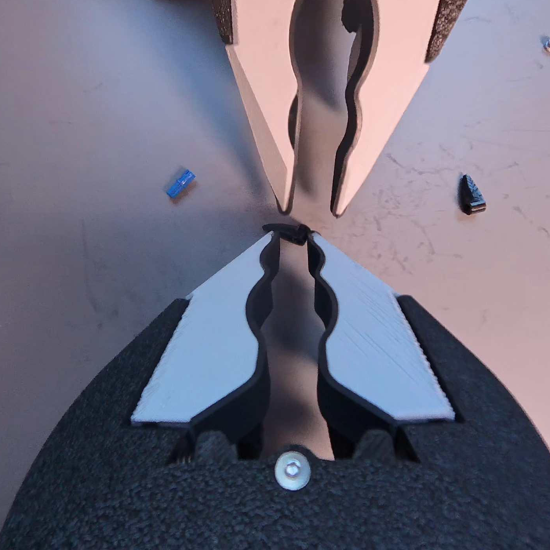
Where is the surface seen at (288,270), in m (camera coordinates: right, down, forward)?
(0.007, -0.003, 0.155)

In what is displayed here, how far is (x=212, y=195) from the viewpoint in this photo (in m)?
0.159

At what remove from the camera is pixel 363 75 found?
0.355 feet

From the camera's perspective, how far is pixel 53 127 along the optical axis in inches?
6.36

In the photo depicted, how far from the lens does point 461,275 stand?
15.7cm

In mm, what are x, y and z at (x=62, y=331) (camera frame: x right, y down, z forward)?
(-93, 24, 148)

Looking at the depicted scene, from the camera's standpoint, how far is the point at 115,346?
14.7 cm

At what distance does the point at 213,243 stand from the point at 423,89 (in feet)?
0.481

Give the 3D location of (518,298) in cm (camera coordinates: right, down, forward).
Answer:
(12.7, 1.2, 15.5)

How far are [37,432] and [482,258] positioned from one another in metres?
0.221

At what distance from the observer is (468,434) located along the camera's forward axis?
59 millimetres

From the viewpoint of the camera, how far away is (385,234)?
0.159 metres

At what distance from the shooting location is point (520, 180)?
0.165 metres

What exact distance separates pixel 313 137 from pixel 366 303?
110 millimetres

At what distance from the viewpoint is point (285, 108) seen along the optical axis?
0.115 meters

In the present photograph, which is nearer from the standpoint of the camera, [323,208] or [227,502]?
[227,502]

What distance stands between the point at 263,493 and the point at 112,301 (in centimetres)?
12.5

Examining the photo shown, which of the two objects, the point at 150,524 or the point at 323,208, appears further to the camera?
the point at 323,208

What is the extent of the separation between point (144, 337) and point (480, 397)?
0.263 feet
